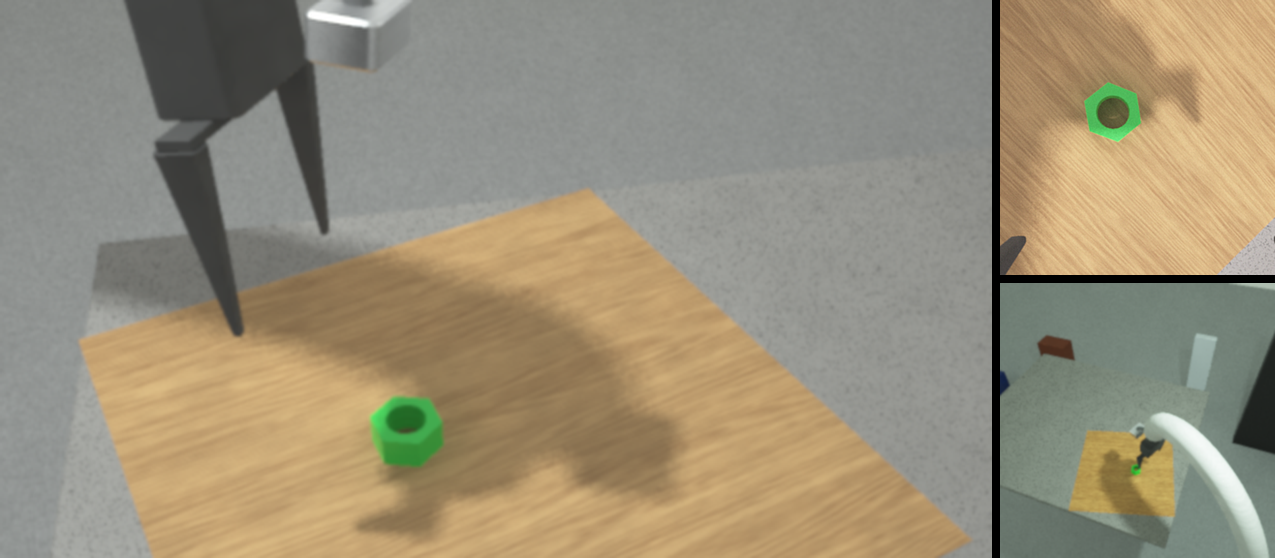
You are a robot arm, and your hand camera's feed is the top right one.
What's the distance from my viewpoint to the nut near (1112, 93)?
Depth: 236mm.
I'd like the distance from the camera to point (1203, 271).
Its depth is about 267mm.
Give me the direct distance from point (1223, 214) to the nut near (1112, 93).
My estimate is 137mm.
